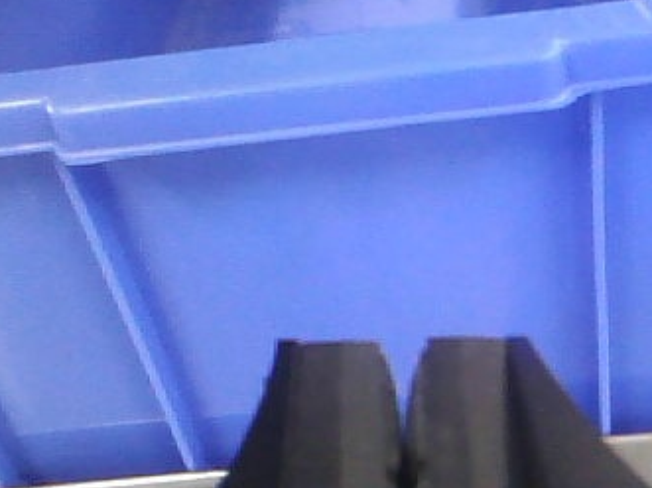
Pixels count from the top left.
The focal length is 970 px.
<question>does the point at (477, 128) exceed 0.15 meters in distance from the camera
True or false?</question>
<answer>true</answer>
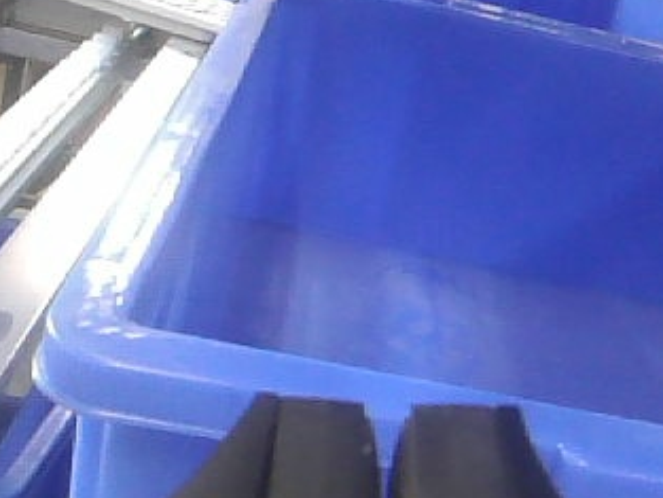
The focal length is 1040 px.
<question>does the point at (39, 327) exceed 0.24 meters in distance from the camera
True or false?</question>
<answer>true</answer>
